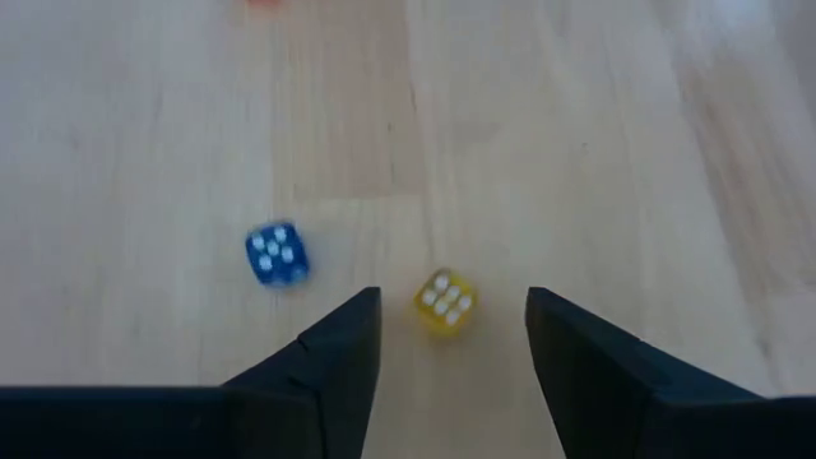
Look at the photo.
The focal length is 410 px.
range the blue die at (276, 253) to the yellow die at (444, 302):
1.9 inches
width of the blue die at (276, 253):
0.6 inches
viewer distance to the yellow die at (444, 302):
4.4 inches
